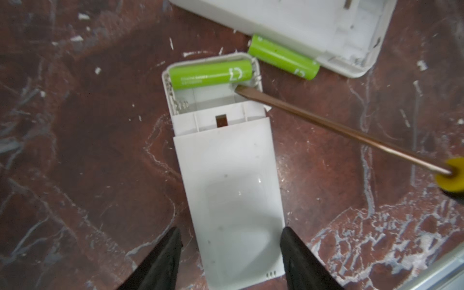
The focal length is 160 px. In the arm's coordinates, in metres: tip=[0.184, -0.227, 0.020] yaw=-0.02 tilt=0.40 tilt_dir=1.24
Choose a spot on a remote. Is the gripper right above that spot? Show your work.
Remote: at (226, 188)
Where the gripper would land: (229, 238)
Gap right in the picture: about -0.003 m
Gap up in the picture: about 0.029 m
Picture right, in the arm's axes = (cos(yaw), sin(yaw)) = (cos(-0.02), sin(-0.02)) = (1.000, -0.020)
Picture up, in the arm's axes = (-sin(yaw), cos(yaw)) = (0.020, 1.000)
Move = gap right * picture right + gap up * picture up = -0.003 * (1.000, -0.020) + 0.029 * (0.020, 1.000) = (-0.002, 0.029) m
Goal = tip + move = (0.184, -0.227) + (-0.002, 0.029) = (0.182, -0.198) m
Length of the move = sqrt((-0.002)^2 + 0.029^2) = 0.029 m
Lined up (within 0.02 m)? 0.029 >= 0.02, so no
